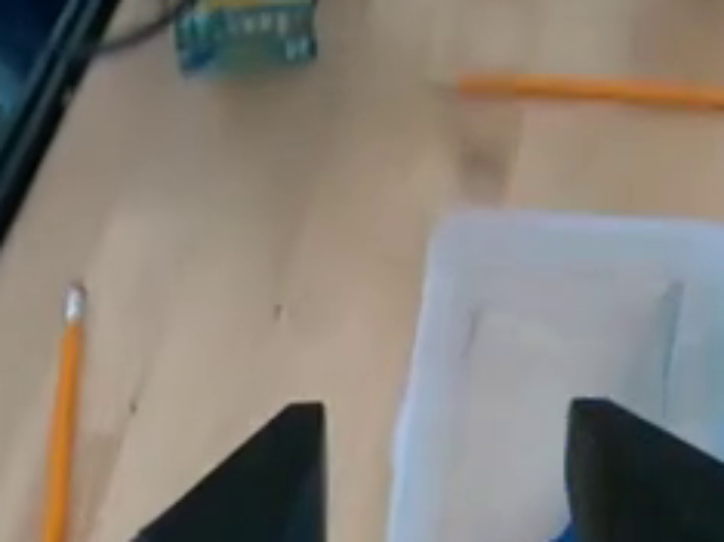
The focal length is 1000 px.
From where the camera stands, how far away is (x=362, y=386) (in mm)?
438

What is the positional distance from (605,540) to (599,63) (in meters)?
0.456

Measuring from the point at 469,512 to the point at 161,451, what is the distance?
0.437ft

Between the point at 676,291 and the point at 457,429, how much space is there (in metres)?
0.112

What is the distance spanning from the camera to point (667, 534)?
0.268 ft

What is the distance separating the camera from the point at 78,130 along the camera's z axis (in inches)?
20.74

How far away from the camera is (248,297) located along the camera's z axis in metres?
0.466

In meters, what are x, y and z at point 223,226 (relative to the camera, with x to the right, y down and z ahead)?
(-0.067, -0.021, 0.488)

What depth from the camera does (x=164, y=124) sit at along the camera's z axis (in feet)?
1.720

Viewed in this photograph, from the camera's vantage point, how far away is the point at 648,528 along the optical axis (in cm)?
8.5

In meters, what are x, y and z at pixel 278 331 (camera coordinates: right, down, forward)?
(-0.038, 0.027, 0.455)

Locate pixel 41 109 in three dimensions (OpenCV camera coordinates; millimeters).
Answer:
(-169, -85, 532)

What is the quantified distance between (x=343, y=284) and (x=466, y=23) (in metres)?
0.172

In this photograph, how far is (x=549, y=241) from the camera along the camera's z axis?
44.6 centimetres

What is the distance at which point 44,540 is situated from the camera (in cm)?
41.0

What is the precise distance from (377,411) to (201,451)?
77 millimetres

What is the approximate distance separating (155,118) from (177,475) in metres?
0.198

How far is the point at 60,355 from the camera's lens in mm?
459
